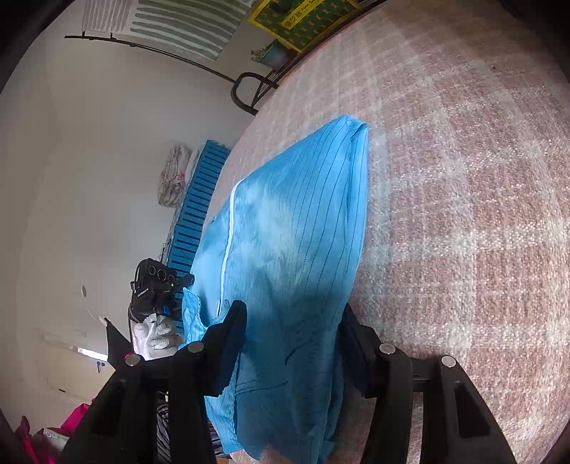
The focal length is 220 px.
1. How far is the surface at (396,268) from where the picture was taken in inches? Round it.
4 inches
2. Out of the surface at (217,355) and the surface at (124,265), which one is the farther away?
The surface at (124,265)
3. The surface at (203,168) — depth in inches? Round it.
73 inches
4. Less than 1.7 inches between the lens and the surface at (397,361)?
No
5. Between the surface at (433,367) and the surface at (119,277), how much farther out is the latter in inches? Round it.
80 inches
